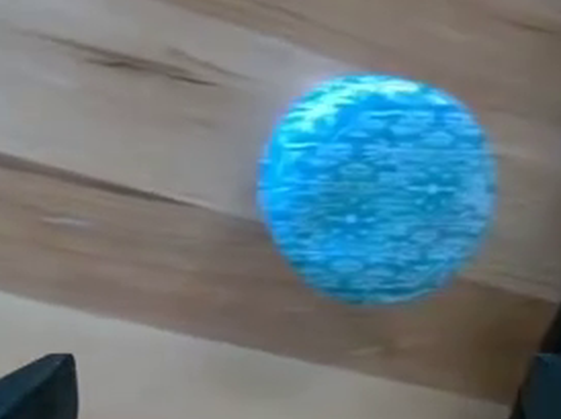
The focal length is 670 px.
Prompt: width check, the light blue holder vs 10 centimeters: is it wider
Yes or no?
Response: No.

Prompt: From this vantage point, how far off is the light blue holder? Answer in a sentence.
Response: The depth is 17.2 centimeters.

